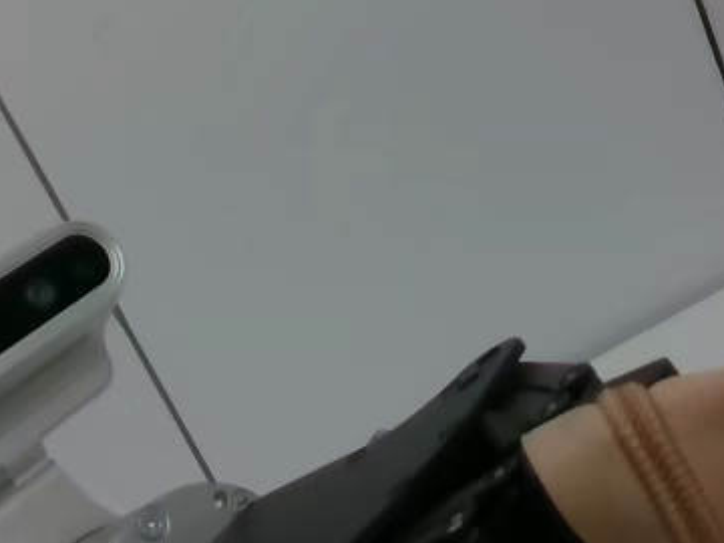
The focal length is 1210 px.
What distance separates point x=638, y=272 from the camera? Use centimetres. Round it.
81 cm
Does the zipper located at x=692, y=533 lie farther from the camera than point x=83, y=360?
no
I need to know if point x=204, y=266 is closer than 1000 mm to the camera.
yes
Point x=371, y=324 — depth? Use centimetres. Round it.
77 cm
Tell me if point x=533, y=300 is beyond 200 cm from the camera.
no
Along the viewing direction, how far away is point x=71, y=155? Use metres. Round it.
0.69 m
